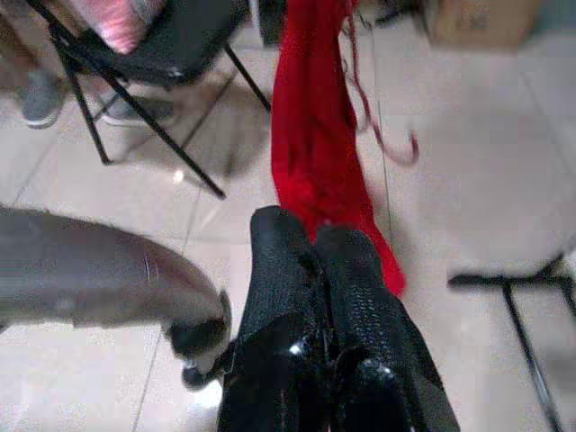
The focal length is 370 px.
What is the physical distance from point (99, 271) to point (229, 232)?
688 millimetres

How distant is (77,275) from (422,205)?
34.12 inches

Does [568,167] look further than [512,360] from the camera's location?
Yes

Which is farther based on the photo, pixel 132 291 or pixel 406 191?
pixel 406 191

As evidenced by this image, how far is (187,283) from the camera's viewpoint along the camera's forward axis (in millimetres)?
448

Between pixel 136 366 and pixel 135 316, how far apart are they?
1.834 ft

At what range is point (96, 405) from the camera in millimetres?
787

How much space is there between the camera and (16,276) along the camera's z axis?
244mm

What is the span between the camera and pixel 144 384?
2.634ft

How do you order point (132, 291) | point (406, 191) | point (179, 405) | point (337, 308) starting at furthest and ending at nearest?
1. point (406, 191)
2. point (179, 405)
3. point (132, 291)
4. point (337, 308)

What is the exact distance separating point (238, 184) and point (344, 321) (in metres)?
1.07

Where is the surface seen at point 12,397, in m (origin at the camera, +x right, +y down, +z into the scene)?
(-0.615, 0.411, 0.807)

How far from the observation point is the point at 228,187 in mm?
1107

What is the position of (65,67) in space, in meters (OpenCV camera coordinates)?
(-0.543, -0.350, 0.876)

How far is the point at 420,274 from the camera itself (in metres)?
0.87

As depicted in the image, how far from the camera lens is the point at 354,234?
0.276 ft

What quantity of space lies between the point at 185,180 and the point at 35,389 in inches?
25.32

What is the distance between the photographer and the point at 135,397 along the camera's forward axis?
79.0 cm

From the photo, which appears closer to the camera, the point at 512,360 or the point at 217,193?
the point at 512,360

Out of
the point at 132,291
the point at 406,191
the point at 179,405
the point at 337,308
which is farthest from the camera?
the point at 406,191

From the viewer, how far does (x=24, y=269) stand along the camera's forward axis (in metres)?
0.25

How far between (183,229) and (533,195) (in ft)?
3.22

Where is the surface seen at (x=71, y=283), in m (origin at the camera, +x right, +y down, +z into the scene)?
(-0.171, 0.057, 0.284)
